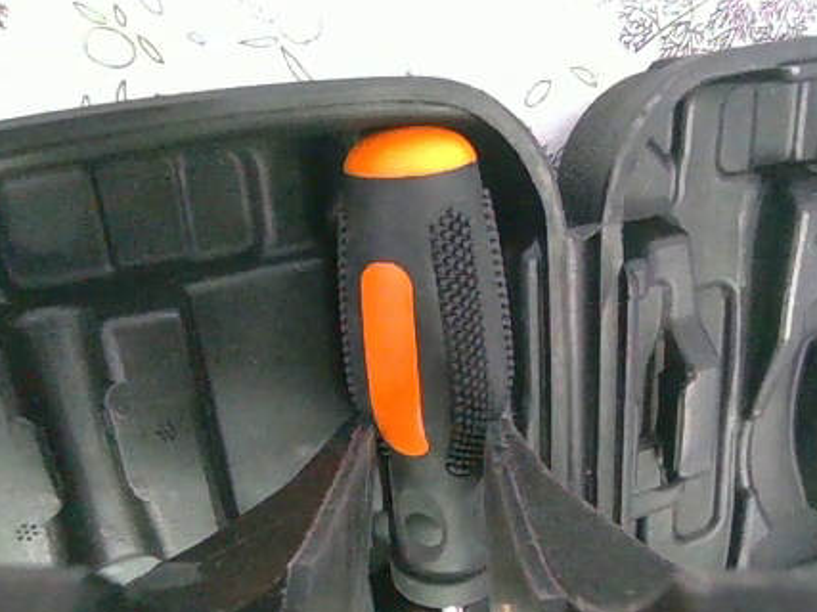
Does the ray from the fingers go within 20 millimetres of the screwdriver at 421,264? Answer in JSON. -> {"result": false}
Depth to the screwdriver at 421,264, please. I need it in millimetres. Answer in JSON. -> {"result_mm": 128}
